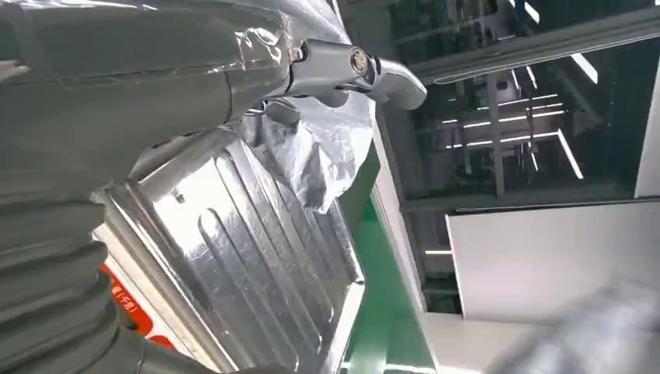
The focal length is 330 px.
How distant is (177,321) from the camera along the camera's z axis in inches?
8.18

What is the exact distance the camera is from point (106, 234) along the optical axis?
17.6cm

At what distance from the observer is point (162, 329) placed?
20.4 centimetres

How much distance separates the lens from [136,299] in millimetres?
191

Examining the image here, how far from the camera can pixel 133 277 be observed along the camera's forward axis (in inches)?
7.41

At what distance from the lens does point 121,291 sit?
0.612ft
